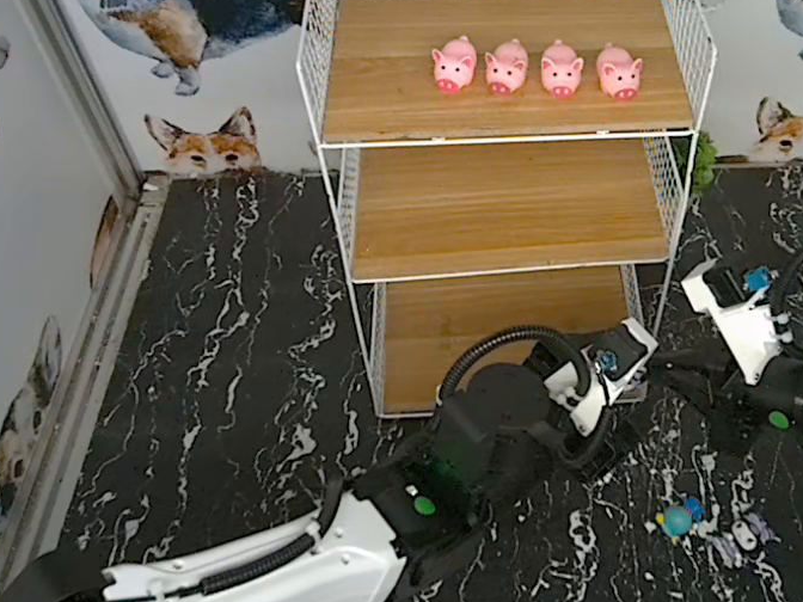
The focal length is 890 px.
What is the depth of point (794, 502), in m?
0.933
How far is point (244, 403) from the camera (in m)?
1.017
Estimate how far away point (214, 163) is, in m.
1.260
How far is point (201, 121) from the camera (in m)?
1.198
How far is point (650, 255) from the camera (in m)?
0.833
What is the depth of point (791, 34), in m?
1.121
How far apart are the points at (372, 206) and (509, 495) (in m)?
0.352
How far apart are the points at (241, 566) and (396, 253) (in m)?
0.374
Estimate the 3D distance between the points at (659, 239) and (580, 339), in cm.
14.2
